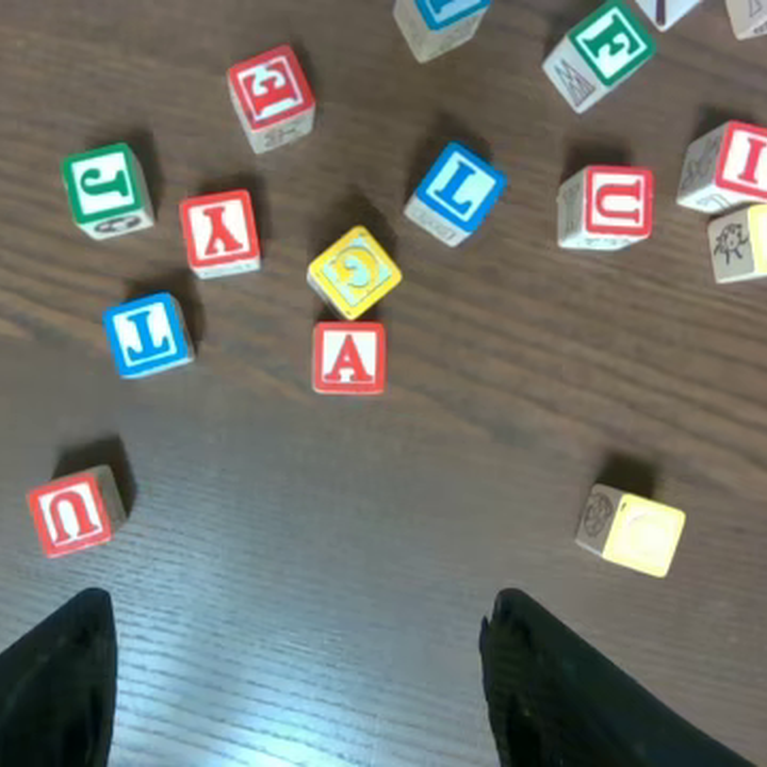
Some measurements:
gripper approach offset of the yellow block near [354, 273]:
21.7 cm.
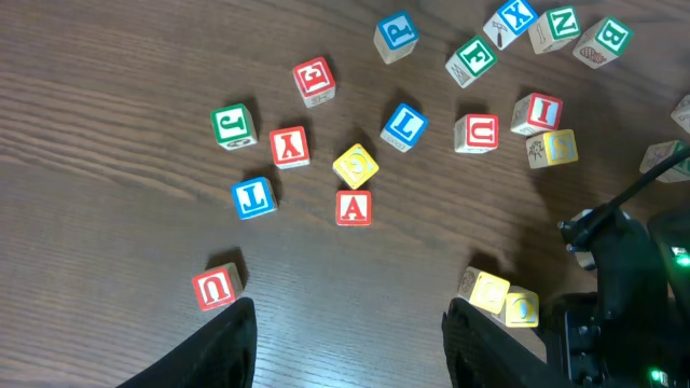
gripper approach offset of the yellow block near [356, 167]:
21.5 cm.
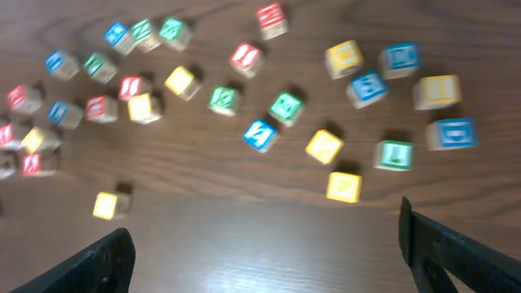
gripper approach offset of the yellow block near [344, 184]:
18.2 cm.
